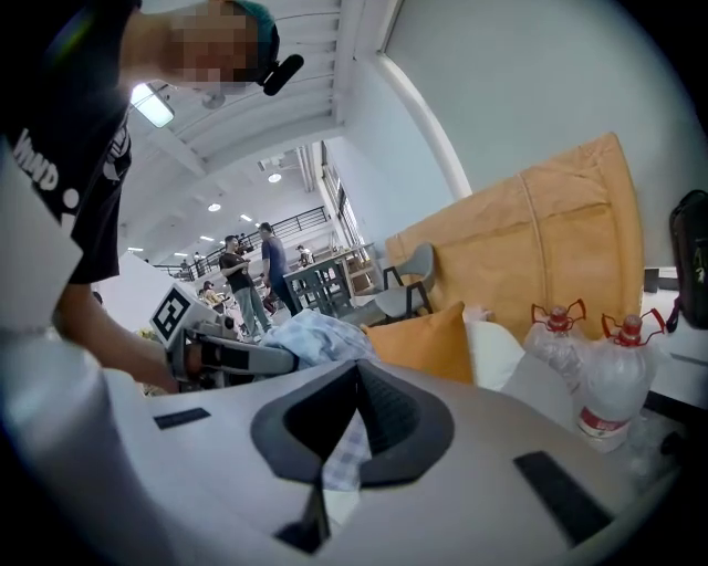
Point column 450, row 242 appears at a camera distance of 3.3 ft.
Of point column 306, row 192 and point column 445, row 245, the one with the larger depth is point column 306, row 192.
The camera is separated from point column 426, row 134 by 2.8 ft.
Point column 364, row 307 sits 7.2 ft from the camera.
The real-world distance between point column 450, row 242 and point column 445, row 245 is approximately 0.2 ft.
